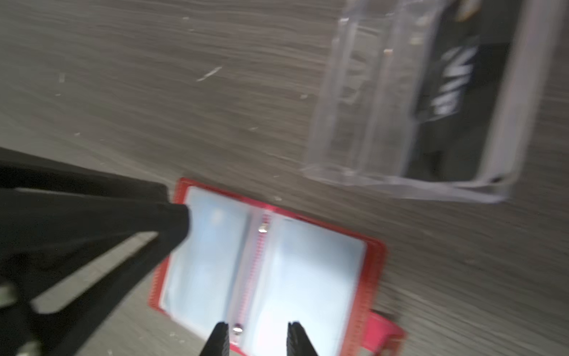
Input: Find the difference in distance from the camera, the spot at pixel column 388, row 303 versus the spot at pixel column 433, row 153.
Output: 3.7 centimetres
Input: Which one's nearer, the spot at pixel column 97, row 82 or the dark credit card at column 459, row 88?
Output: the dark credit card at column 459, row 88
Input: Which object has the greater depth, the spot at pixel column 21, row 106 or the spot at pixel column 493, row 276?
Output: the spot at pixel column 21, row 106
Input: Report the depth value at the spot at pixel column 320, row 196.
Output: 16.7 centimetres
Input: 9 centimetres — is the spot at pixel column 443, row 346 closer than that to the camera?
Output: no
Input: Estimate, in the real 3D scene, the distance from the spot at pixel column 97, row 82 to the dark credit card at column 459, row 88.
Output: 29.1 centimetres
